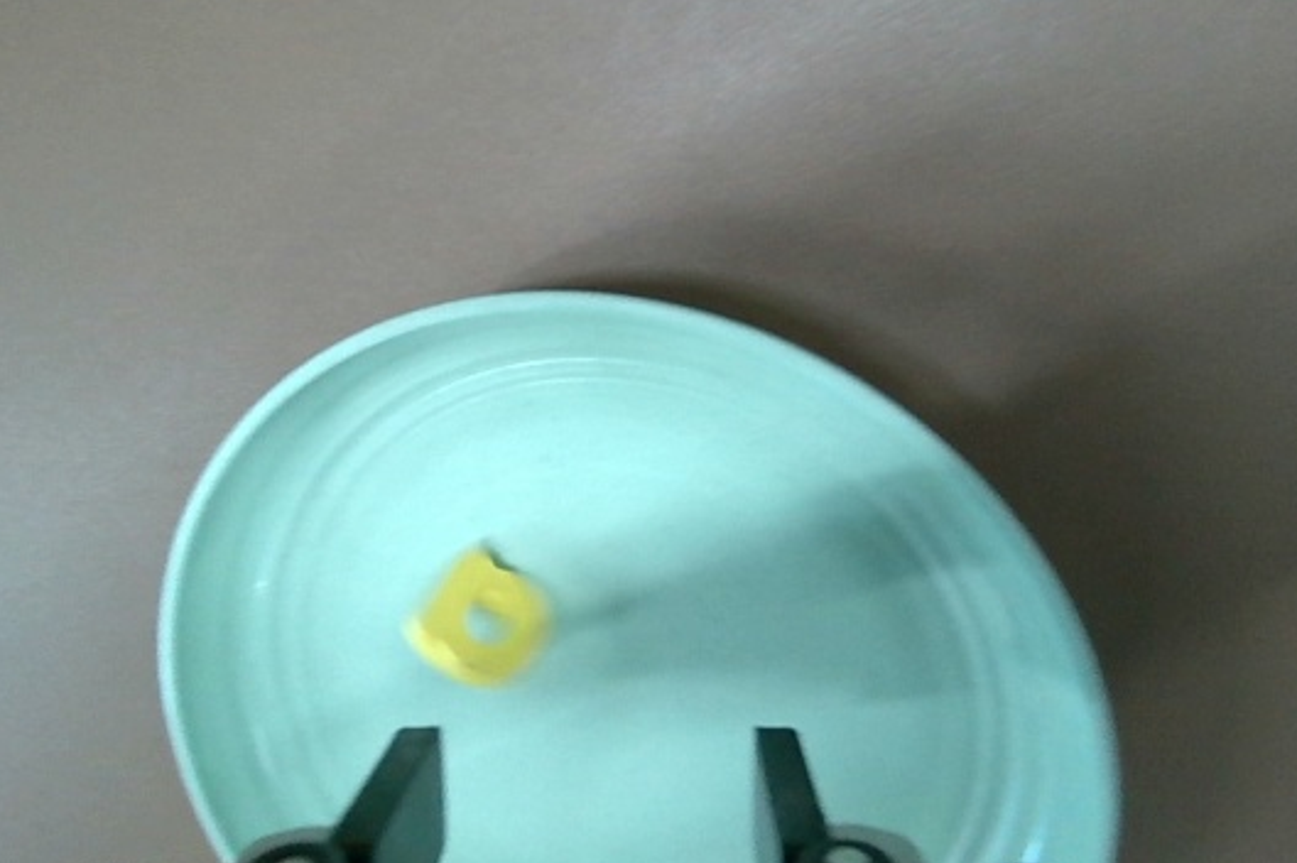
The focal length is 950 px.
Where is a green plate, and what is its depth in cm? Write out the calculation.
Pixel: (753, 545)
Edge pixels: (163, 654), (1077, 626)
Apparent span = sqrt((1077 - 163)^2 + (654 - 626)^2) = 914 px
Real span ≈ 18.4 cm
Depth = focal length * real span / apparent span = 950 * 18.4 / 914 = 19.1 cm
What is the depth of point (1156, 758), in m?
0.190
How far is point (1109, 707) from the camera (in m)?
0.189
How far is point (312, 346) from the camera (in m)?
0.208
